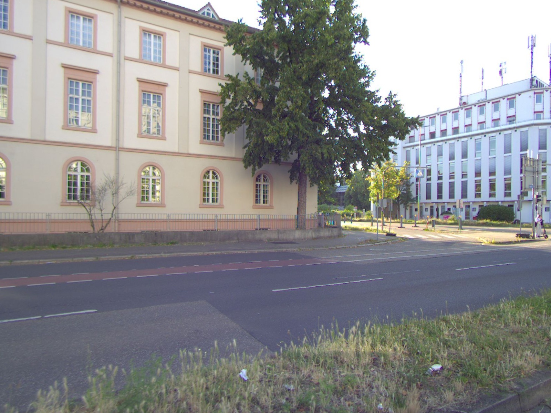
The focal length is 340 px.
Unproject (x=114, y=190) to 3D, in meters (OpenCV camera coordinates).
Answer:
(-7.27, -0.70, 15.54)

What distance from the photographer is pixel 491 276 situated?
7.81m

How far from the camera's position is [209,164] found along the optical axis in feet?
69.5

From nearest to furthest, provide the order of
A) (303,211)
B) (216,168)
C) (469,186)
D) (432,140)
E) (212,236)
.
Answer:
1. (212,236)
2. (216,168)
3. (303,211)
4. (469,186)
5. (432,140)

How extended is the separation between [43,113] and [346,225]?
2573 centimetres

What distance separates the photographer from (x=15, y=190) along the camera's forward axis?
16.7 meters

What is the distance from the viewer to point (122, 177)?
18.9m

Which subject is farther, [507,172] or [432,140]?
[432,140]

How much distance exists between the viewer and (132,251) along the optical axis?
12771 millimetres

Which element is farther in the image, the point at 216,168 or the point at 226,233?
the point at 216,168

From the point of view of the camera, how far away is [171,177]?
65.9 feet

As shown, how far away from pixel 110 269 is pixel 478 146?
219 ft

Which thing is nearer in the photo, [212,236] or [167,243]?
[167,243]

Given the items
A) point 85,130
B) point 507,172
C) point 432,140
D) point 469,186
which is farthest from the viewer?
point 432,140

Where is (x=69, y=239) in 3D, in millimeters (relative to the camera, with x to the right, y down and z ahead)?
(-8477, 1289, 14142)

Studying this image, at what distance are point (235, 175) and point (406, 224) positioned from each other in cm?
2738

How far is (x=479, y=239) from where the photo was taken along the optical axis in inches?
810

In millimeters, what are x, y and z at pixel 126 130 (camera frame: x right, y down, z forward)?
(-8269, -4030, 19070)

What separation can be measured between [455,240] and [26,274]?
68.8 ft

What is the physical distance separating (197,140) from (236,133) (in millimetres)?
2630

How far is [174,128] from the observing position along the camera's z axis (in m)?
20.3

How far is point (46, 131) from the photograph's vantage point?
17356 mm

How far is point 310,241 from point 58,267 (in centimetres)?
1108
